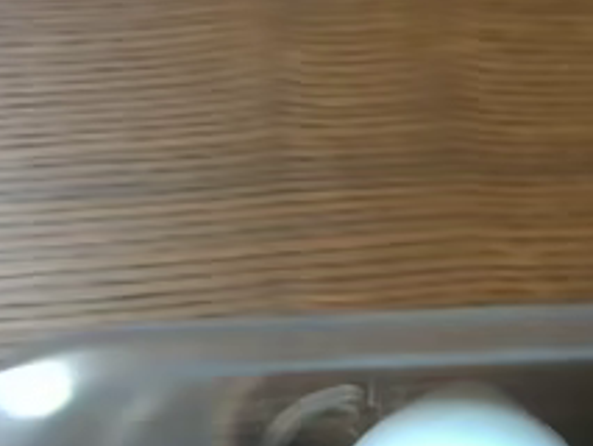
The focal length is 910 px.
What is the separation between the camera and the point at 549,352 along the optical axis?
189 millimetres

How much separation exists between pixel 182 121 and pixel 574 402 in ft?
0.341

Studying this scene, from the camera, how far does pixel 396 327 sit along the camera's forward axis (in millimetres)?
194

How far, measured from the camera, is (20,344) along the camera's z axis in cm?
20.3

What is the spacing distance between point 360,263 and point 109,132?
60mm

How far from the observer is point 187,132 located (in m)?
0.203

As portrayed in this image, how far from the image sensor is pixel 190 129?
20.3 centimetres

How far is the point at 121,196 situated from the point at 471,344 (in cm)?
8.1

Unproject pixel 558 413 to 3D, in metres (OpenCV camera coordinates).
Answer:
(0.057, 0.041, 0.188)

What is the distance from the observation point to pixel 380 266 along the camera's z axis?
0.641 feet

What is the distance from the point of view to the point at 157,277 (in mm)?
201

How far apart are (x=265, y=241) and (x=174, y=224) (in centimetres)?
2.0

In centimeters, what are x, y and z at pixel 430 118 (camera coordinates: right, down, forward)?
(2.9, -2.3, 19.7)

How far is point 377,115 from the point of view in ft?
0.651

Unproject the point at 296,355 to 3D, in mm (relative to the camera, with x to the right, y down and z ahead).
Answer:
(1, 28, 196)

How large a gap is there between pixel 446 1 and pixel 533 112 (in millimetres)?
31

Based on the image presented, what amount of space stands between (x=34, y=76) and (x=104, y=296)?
1.92 inches

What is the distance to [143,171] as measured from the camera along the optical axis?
0.667 ft
